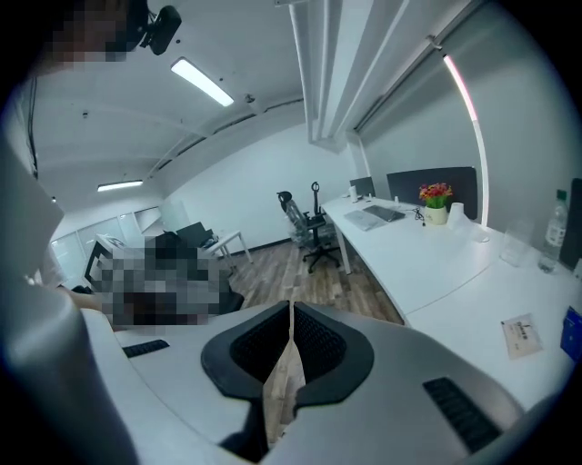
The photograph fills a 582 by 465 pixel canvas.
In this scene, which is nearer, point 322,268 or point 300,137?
point 322,268

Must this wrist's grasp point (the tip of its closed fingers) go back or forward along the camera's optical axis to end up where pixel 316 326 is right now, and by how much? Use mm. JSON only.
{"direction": "back", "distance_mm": 31}

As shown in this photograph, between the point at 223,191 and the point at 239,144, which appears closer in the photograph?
the point at 239,144

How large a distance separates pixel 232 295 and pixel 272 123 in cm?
329.0

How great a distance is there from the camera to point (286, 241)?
3335 mm

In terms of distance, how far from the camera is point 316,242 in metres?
1.703

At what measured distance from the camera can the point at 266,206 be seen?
3084mm

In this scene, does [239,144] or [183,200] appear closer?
[239,144]

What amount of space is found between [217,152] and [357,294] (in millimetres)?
3886

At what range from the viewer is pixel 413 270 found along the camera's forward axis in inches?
13.38

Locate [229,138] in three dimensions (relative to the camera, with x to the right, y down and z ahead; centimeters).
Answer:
(-145.7, -228.5, 267.1)

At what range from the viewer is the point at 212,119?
228.3cm

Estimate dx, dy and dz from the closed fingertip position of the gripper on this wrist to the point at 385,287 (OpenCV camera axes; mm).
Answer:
(278, 97, 237)

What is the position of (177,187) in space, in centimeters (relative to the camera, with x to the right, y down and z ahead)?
(-324.8, -138.1, 314.8)

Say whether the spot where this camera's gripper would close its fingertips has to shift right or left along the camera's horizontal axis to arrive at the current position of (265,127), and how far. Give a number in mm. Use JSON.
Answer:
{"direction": "left", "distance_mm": 583}

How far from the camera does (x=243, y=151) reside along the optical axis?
274.3 cm

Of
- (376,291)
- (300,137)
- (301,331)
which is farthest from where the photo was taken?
(300,137)

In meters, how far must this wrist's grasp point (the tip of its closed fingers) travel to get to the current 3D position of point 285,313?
0.011

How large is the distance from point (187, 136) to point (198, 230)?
2591 millimetres

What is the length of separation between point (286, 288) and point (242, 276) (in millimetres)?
1102

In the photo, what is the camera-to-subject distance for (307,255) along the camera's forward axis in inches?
84.49

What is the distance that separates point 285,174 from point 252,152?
3.024ft

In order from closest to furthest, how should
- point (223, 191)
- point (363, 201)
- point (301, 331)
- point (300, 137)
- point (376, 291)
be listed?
point (301, 331), point (376, 291), point (363, 201), point (300, 137), point (223, 191)

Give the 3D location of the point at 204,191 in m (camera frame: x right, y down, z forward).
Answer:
(-2.258, -1.155, 3.110)

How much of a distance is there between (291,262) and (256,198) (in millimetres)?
1688

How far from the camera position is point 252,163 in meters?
2.815

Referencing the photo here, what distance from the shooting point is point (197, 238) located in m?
2.040
